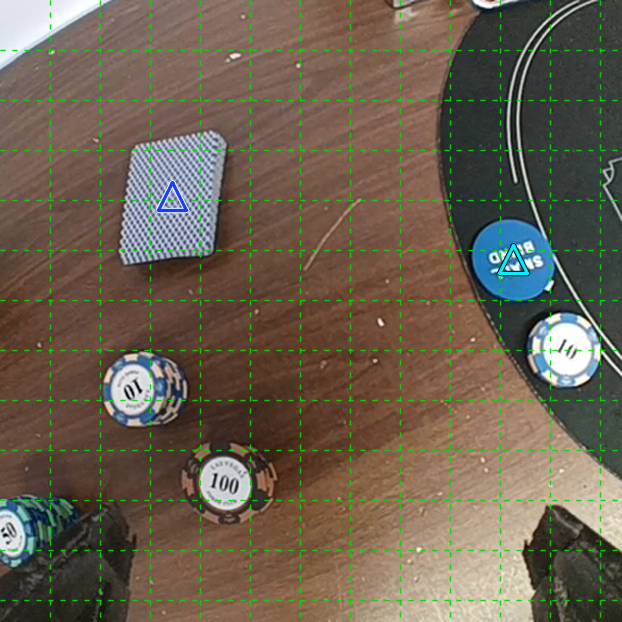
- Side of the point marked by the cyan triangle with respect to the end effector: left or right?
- Right for the point marked by the cyan triangle.
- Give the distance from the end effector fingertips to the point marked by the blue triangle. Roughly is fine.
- roughly 0.25 metres
